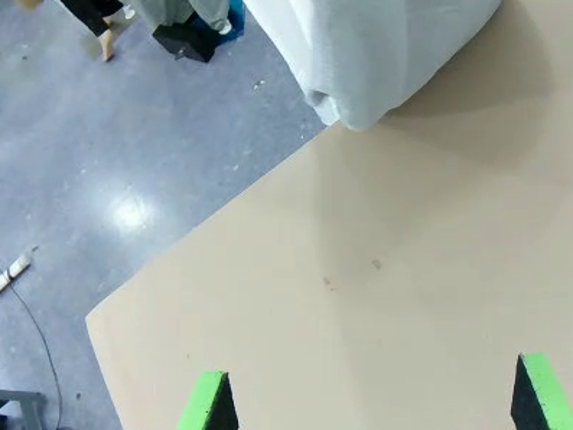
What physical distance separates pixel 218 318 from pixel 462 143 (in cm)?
34.6

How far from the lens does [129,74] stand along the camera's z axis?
7.432 ft

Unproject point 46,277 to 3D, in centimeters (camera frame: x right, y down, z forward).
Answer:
(-99.1, 26.1, 199.3)

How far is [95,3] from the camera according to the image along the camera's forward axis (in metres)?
2.291

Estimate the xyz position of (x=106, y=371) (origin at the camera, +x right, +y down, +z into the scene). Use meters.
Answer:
(-0.239, 0.206, 0.639)

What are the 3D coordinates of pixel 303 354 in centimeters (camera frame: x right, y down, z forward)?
(1.8, 14.9, 54.4)

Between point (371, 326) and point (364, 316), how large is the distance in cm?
1.4

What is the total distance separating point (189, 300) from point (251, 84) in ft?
4.700

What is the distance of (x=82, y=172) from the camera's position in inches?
84.13

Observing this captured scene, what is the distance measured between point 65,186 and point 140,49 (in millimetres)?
725

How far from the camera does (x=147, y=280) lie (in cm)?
66.6

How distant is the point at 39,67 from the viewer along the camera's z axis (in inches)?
105.52

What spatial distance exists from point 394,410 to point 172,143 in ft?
5.441

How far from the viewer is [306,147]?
2.118ft

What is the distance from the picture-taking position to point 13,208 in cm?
226.3

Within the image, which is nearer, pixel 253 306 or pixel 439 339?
pixel 439 339

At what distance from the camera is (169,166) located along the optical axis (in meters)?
1.934

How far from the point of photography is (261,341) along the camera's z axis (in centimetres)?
56.9

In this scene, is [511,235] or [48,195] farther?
[48,195]

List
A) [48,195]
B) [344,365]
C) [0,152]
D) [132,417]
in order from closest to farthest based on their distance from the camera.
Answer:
[344,365] → [132,417] → [48,195] → [0,152]

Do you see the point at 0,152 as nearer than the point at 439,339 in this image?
No

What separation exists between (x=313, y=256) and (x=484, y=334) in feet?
0.678

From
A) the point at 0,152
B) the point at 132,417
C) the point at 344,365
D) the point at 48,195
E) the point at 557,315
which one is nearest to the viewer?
the point at 557,315
